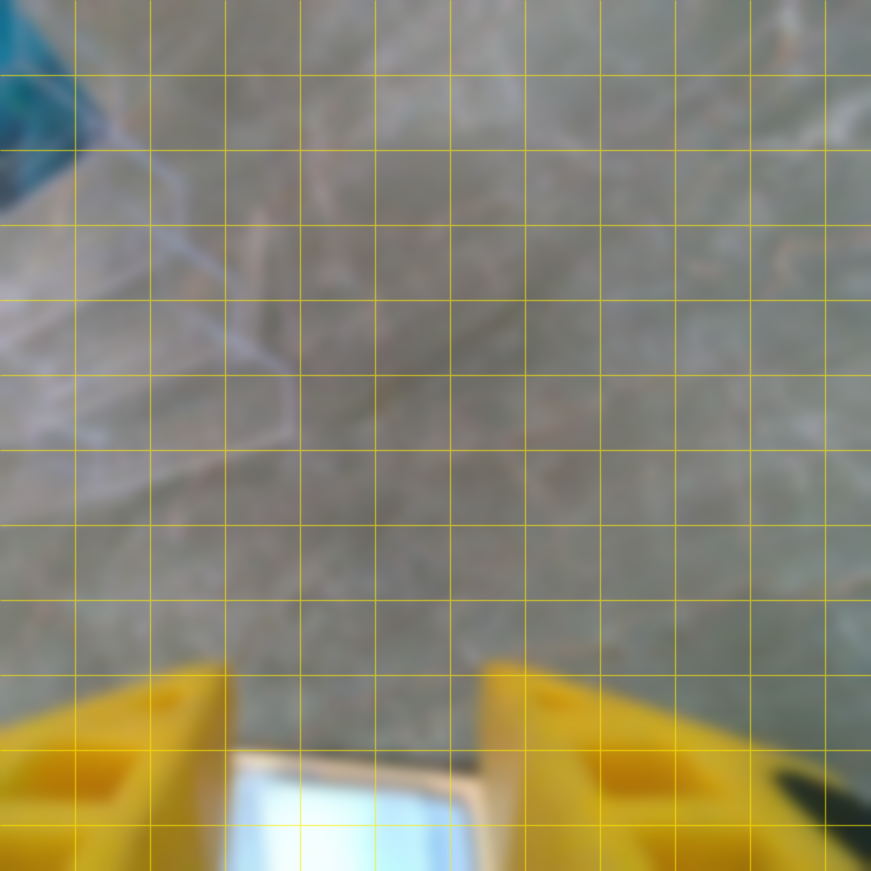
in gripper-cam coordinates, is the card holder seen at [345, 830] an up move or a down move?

down

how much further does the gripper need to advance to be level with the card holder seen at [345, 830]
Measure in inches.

2.2

